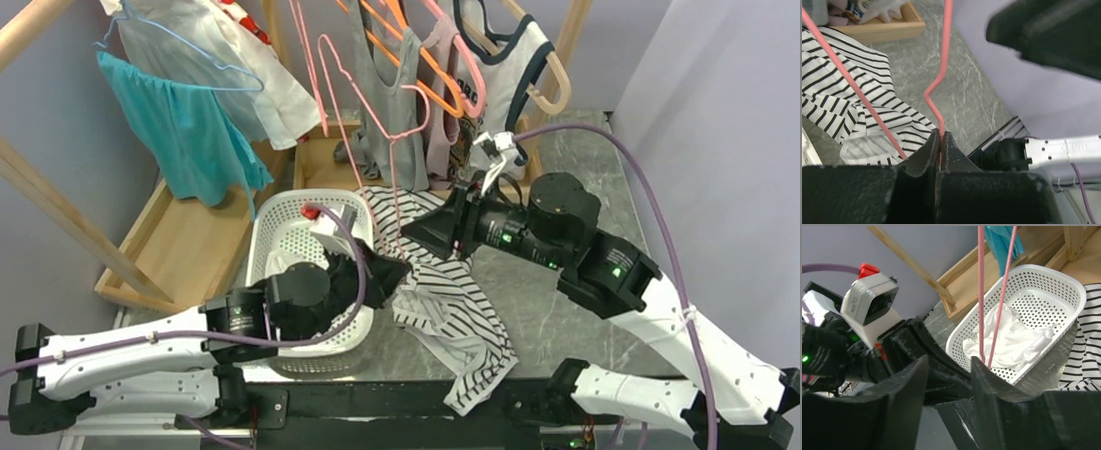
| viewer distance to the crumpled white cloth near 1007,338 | 48.5 cm |
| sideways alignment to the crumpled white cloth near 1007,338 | right: 14.3 cm |
